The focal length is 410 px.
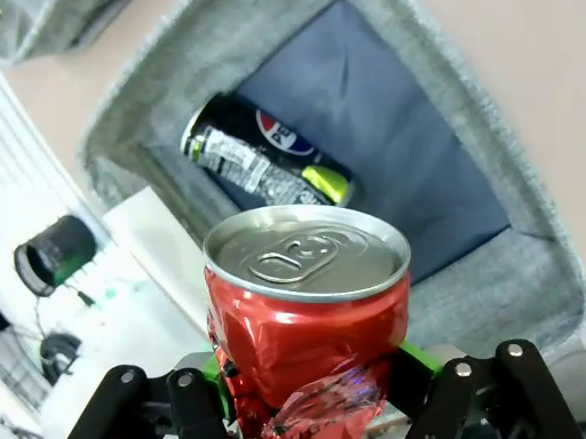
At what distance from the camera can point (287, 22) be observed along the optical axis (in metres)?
0.254

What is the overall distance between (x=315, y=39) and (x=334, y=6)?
27mm

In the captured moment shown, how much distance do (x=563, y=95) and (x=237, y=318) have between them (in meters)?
0.284

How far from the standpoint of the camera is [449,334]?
296 mm

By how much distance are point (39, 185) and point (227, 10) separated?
0.474 m

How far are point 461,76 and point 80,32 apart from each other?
0.279 meters

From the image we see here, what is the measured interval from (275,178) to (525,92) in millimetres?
190

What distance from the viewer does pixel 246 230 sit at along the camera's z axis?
0.136 m

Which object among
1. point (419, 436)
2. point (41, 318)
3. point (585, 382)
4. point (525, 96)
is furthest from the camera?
point (585, 382)

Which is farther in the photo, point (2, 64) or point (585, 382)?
point (585, 382)

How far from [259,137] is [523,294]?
8.42 inches

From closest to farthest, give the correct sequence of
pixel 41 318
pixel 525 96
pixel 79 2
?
pixel 79 2
pixel 525 96
pixel 41 318

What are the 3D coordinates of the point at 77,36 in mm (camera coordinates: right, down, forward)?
(-171, -146, 280)

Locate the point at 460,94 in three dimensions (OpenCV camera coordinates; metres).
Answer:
(0.103, -0.077, 0.237)

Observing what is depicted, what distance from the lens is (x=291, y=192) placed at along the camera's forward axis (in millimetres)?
267

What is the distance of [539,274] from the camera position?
26.1 cm

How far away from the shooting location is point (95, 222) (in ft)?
1.822

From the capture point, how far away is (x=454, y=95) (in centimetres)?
24.3

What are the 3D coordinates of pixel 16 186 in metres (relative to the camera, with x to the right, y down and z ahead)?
(-0.435, -0.052, 0.560)

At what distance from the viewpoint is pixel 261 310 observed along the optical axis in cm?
10.3

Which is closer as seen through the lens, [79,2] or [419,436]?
[419,436]

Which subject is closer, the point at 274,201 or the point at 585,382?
the point at 274,201

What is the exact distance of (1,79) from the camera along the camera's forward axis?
19.06 inches
